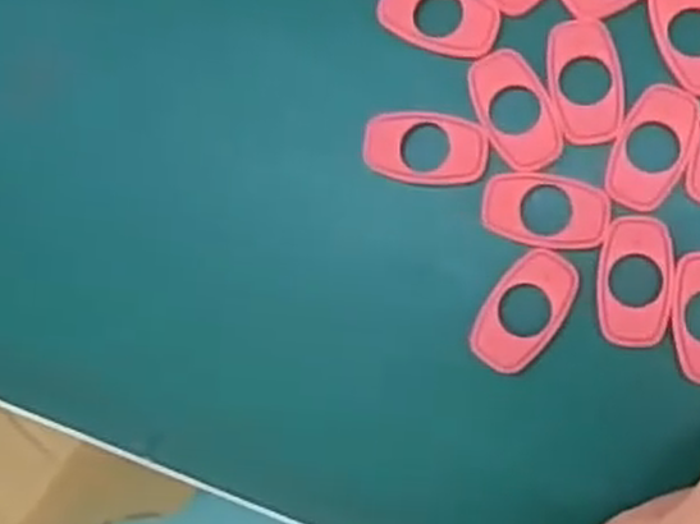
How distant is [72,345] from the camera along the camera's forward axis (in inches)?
11.31

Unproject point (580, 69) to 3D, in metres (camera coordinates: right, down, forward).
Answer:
(0.059, -0.050, 0.250)

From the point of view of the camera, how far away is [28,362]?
287 mm

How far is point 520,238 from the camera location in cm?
25.1

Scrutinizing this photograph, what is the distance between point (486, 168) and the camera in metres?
0.256

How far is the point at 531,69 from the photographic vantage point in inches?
9.96

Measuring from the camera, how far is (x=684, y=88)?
0.800ft

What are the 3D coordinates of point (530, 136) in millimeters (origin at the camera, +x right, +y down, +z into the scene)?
(47, -33, 253)

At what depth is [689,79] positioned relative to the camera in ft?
0.799

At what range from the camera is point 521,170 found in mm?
253

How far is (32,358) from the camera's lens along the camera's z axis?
0.287 meters
